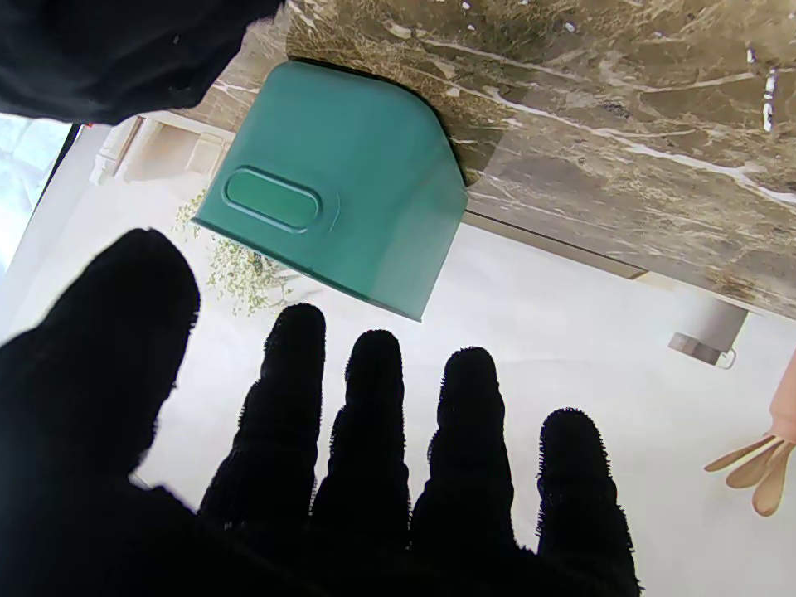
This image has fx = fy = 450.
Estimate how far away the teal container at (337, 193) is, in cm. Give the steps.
Physical size ≈ 14.3 cm
Edges: (304, 273), (391, 84)
Apparent size = sqrt((391 - 304)^2 + (273 - 84)^2) = 208 px
Distance = focal length * physical size / apparent size = 450 * 14.3 / 208 = 30.9 cm
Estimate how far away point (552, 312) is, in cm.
57.8
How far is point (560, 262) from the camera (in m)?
0.583
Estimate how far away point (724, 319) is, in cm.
49.3
